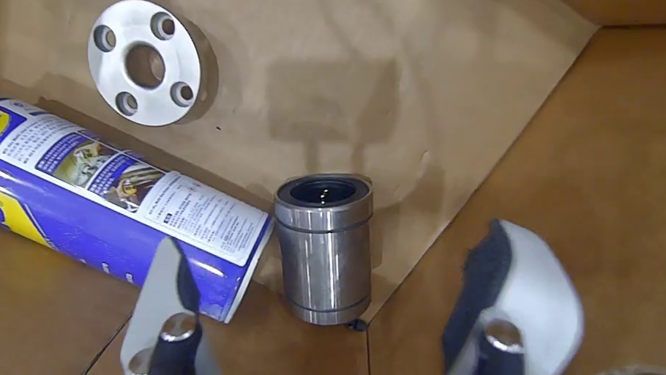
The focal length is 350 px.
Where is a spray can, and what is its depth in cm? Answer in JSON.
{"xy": [23, 168], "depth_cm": 15.5}
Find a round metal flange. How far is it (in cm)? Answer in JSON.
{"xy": [146, 69], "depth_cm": 17.4}
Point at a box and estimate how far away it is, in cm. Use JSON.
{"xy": [575, 53], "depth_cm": 16.0}
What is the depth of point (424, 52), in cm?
16.9
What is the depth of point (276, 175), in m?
0.206
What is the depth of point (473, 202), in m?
0.193
